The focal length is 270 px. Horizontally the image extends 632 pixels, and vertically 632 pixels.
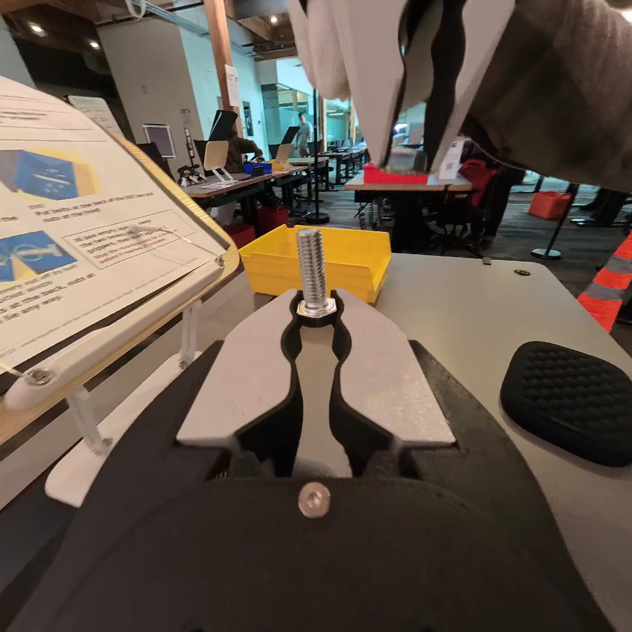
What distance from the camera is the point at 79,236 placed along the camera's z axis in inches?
9.44

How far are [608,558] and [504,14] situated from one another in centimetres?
37.2

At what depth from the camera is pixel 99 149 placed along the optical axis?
0.989 ft

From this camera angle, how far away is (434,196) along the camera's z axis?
1683 mm

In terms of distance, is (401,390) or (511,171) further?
(511,171)

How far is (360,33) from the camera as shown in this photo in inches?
3.58

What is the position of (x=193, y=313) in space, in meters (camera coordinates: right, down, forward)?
(-0.158, -0.004, 0.340)

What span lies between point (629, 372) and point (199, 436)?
0.568 m

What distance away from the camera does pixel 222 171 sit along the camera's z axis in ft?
8.613

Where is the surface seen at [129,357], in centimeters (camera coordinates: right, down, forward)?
(-86.0, 19.1, 122.6)

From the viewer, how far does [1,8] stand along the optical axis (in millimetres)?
3939

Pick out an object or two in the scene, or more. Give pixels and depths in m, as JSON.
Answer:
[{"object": "yellow bin", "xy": [342, 270], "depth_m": 0.490}, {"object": "tilted white printed instruction sheet", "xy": [78, 219], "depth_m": 0.247}, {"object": "pale grey tabletop", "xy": [461, 307], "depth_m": 0.534}, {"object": "bolt", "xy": [309, 270], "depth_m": 0.100}]

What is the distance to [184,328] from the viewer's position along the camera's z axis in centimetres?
35.7

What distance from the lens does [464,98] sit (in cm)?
9.9

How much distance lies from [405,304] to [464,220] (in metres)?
2.280

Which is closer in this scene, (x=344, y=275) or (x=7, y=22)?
(x=344, y=275)

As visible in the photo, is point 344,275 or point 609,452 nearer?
point 609,452

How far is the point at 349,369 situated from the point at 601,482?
35.9 cm
